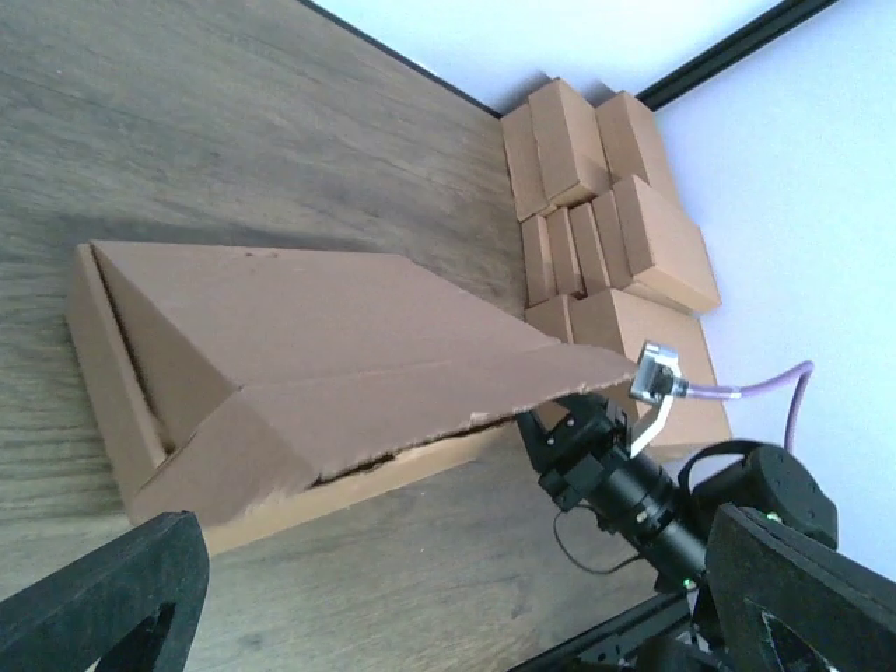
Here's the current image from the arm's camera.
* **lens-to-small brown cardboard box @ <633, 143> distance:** 78 cm
